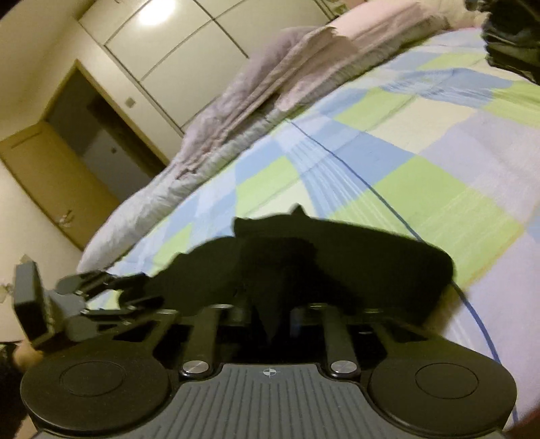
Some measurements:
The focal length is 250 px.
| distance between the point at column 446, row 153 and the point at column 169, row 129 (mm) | 1832 |
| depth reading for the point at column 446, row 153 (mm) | 246 |
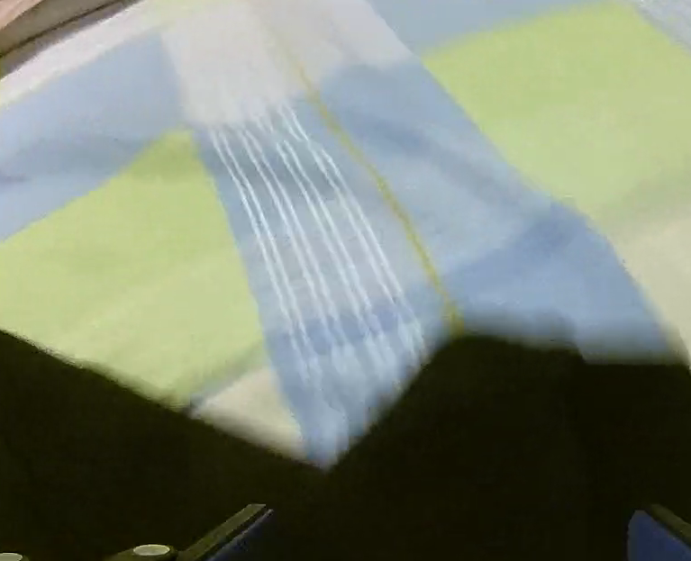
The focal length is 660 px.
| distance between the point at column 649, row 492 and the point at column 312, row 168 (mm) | 191 |
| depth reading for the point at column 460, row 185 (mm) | 266 |
